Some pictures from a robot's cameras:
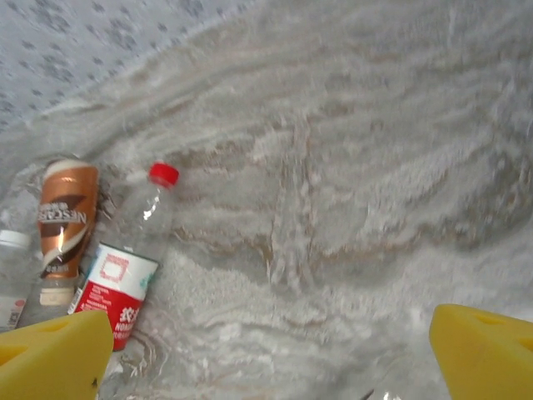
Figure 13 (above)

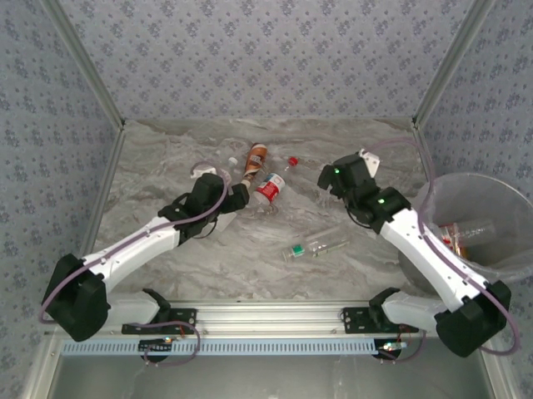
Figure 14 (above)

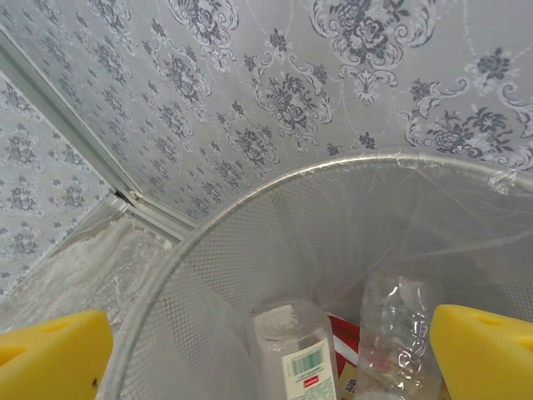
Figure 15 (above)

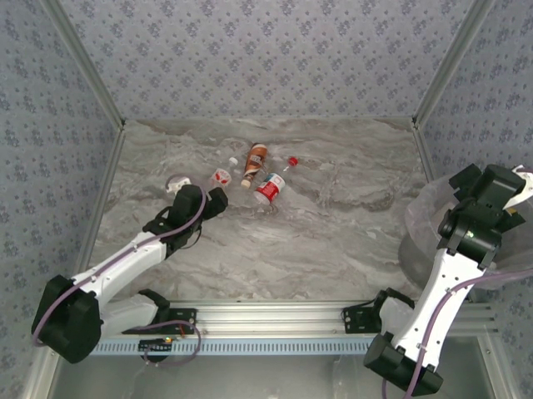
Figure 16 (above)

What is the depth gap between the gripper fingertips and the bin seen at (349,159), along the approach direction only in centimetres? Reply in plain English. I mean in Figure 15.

12.6 centimeters in the pointing direction.

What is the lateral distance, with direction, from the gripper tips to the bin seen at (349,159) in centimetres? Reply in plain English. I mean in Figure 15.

Looks like 5.1 centimeters right.

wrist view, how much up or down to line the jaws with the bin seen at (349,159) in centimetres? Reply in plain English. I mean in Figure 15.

Should be 0.8 centimeters up.

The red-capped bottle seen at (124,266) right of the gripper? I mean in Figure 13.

No

